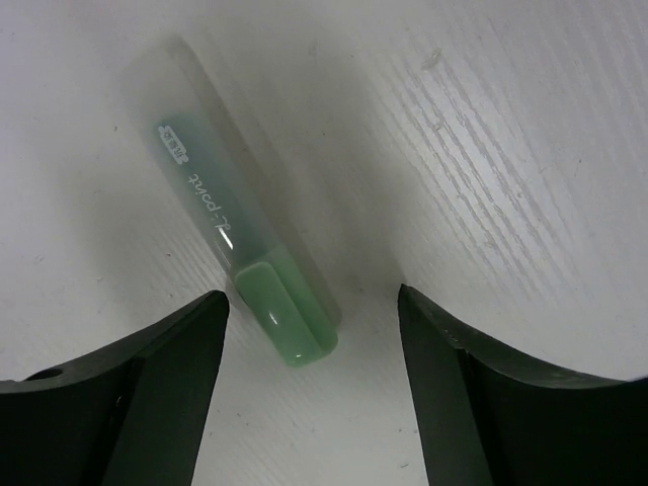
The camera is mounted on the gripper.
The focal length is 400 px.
Input: Which is at a greater distance from the camera, the surface at (559, 331) or the surface at (356, 463)? Tell me briefly.
Output: The surface at (356, 463).
Input: Which is at a greater distance from the camera, the surface at (218, 75) or the surface at (354, 310)? Tell me briefly.
Output: The surface at (354, 310).
Input: Quick one: depth of the surface at (258, 216), in cm? Tell me briefly.
Output: The surface at (258, 216) sits about 14.6 cm away.
Input: Tell me the distance from the camera to the surface at (514, 34). I need it in cm. Tell me briefly.
Output: I'd estimate 12.5 cm.
Input: please estimate depth for the surface at (470, 172)
I need it in cm. Tell me briefly.
Output: 13.8 cm.
Input: Find the distance between the surface at (258, 216) and the surface at (218, 75). I need it in cm. Tell me briefly.
Output: approx 5.0 cm
